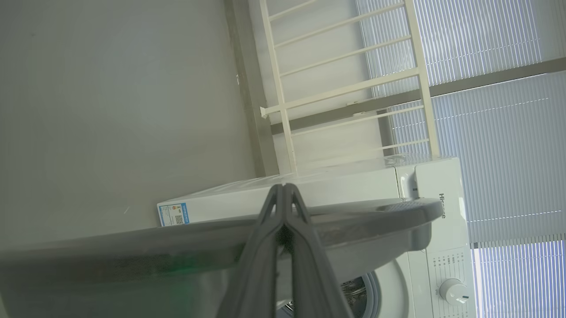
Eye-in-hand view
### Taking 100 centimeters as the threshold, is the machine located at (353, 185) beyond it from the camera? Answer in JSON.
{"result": false}

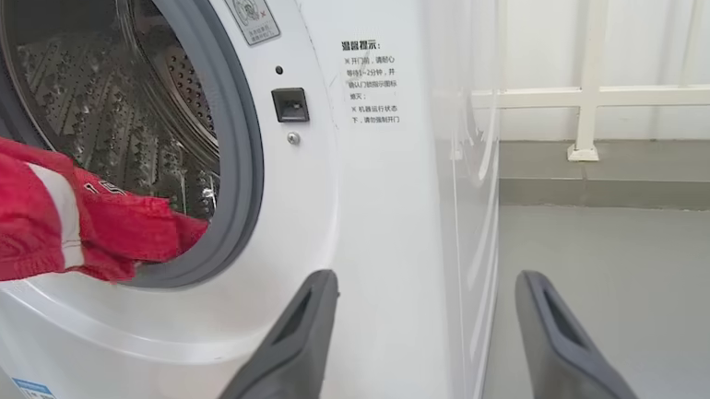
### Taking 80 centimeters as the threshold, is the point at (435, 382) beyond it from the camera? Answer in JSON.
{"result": false}

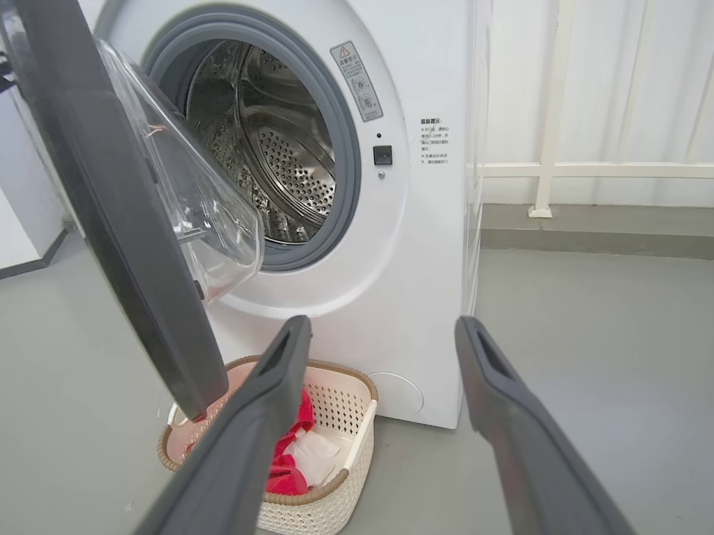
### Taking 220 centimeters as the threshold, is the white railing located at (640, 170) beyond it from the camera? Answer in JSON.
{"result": false}

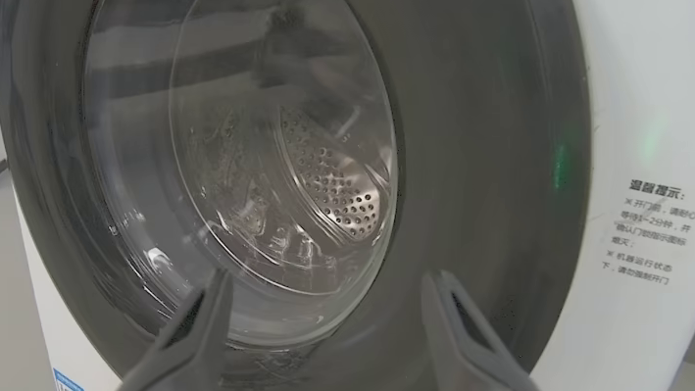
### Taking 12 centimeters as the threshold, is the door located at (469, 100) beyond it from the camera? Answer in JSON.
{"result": true}

